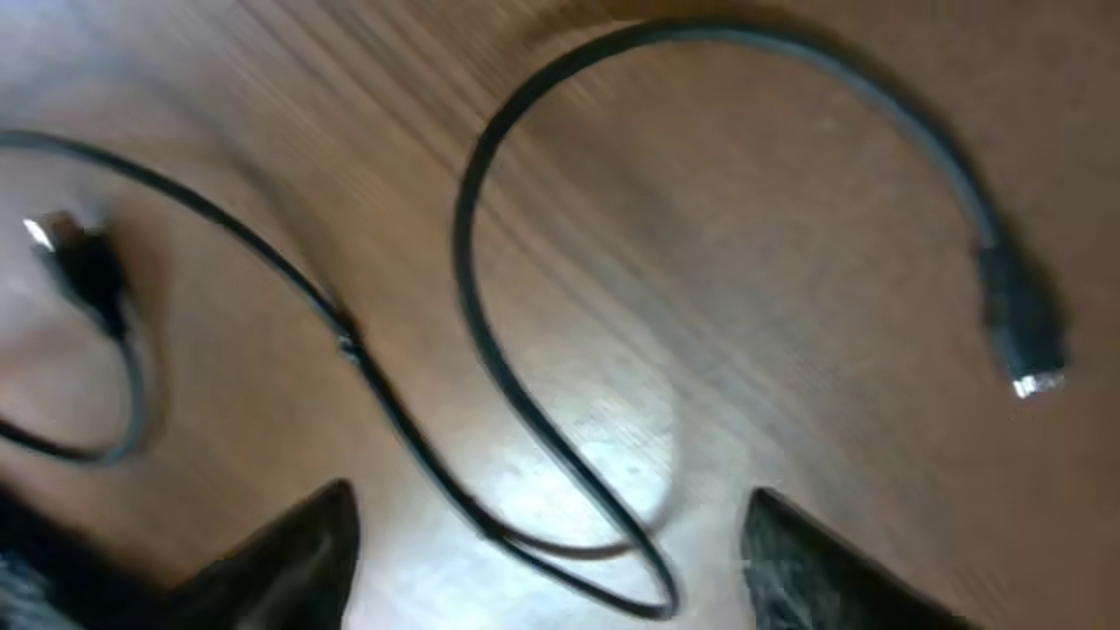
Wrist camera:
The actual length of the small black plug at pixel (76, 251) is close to 5.3 cm.
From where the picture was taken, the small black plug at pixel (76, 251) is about 21.7 cm away.
